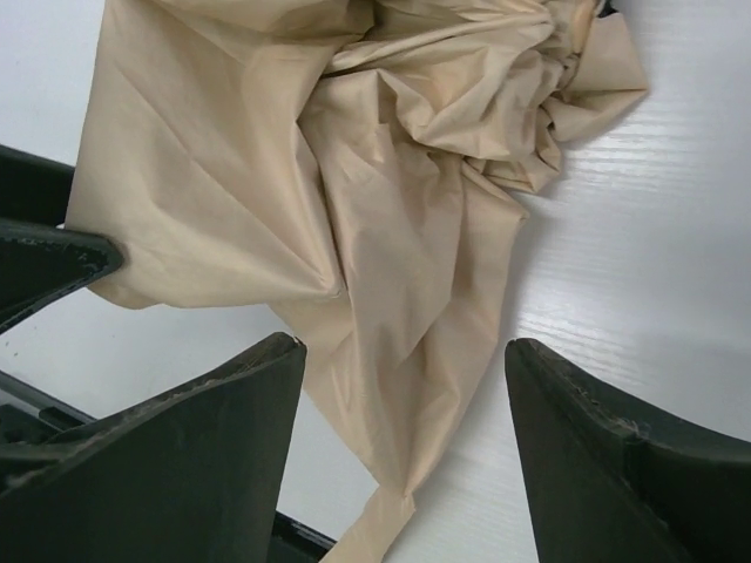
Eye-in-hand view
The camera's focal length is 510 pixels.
Query: Determine the axial distance between the fingertips and the fabric at pixel (316,131). Measure in inches. Answer in a sentence.
Result: The forward offset of the fabric at pixel (316,131) from the gripper's fingertips along the approach axis is 3.5 inches.
Query: Left or right: where is the fabric at pixel (316,131) relative to the jaws? Answer in a sentence.
Result: To grasp the fabric at pixel (316,131), the jaws have to slide left.
